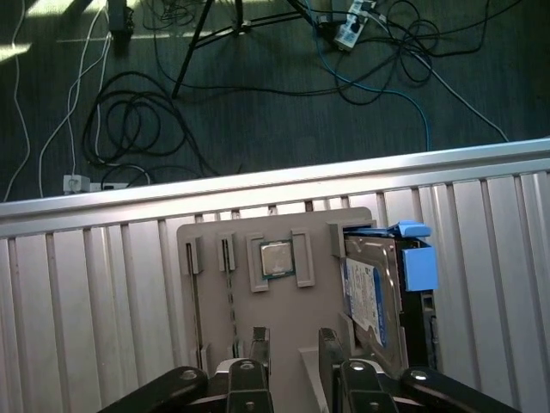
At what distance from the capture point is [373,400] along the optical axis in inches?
3.53

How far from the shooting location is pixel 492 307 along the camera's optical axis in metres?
0.372

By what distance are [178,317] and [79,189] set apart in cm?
97.6

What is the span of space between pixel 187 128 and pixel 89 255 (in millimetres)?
924

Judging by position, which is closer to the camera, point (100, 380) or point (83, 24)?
point (100, 380)

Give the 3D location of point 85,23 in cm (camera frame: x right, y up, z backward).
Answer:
(-68.9, 68.1, -122.1)

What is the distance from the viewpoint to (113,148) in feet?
3.950

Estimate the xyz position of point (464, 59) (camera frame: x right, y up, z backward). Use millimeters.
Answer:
(708, 566, -1258)

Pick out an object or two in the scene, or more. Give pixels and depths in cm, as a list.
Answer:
- dark floor (259, 112): 122.2 cm
- disk (371, 298): 26.4 cm
- small square processor chip (276, 261): 34.9 cm
- ribbed metal bench (86, 293): 35.6 cm
- grey fixture plate (215, 336): 35.1 cm

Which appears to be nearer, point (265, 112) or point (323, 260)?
point (323, 260)

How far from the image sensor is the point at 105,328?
35.4cm

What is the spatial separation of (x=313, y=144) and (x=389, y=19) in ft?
1.824

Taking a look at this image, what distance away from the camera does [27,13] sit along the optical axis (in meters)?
1.217

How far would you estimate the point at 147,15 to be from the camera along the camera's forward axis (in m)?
1.229

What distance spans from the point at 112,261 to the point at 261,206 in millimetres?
169

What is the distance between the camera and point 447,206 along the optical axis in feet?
1.233

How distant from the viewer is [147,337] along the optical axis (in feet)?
1.169
